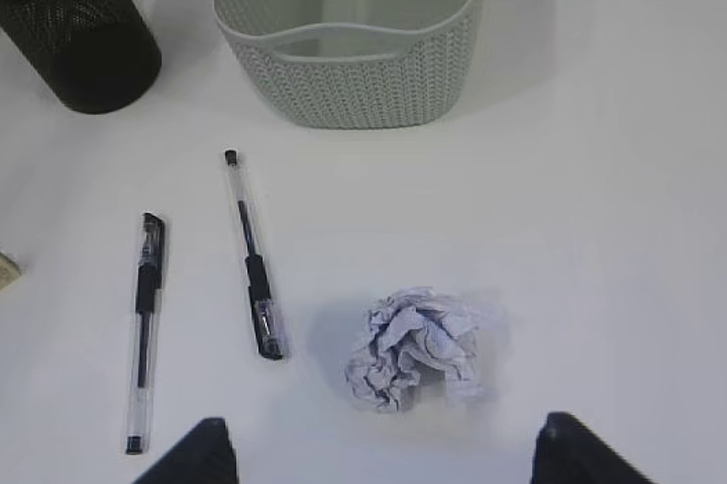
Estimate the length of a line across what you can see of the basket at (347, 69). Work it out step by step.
Real span: about 13.3 cm
Edge pixels: (237, 58), (470, 58)
Span in the image = 470 - 237 = 233 px
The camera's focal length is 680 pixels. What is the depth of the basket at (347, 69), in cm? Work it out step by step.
Distance from the camera = focal length * real span / span in the image = 680 * 13.3 / 233 = 38.8 cm
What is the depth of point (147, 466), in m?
0.37
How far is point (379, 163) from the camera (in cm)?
42.7
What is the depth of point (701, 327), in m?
0.36
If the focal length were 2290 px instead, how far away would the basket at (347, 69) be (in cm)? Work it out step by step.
Distance from the camera = focal length * real span / span in the image = 2290 * 13.3 / 233 = 130.7 cm
